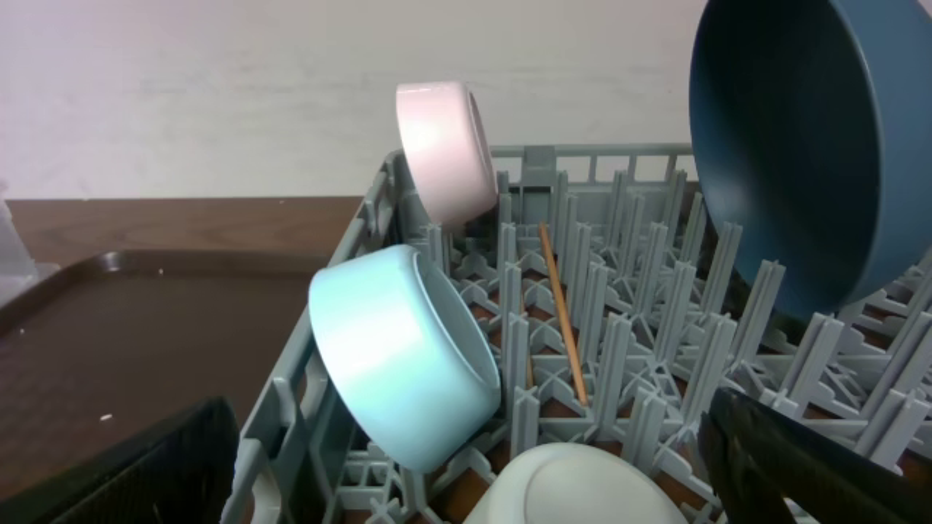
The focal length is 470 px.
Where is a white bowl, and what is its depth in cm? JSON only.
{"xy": [444, 146], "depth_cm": 31.8}
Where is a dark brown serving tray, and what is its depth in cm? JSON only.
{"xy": [88, 312], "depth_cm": 41.4}
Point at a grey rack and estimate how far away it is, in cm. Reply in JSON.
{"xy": [641, 366], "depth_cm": 32.4}
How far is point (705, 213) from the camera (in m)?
0.386
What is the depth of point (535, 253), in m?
0.445
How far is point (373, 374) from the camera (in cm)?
19.7
